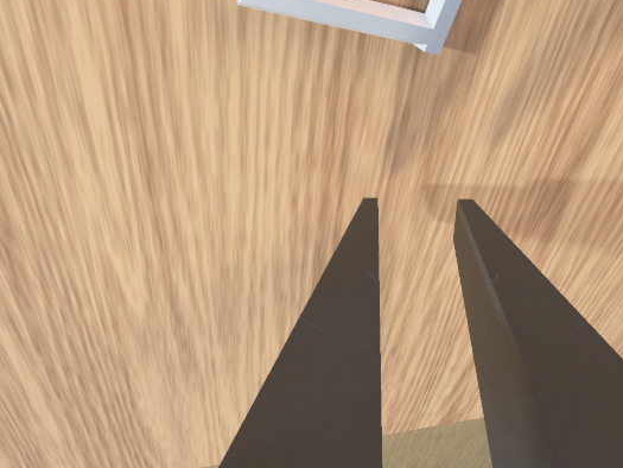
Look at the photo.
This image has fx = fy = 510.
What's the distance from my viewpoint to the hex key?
3.4 inches
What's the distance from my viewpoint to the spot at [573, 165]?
5.2 inches
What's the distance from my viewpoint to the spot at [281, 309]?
5.6 inches
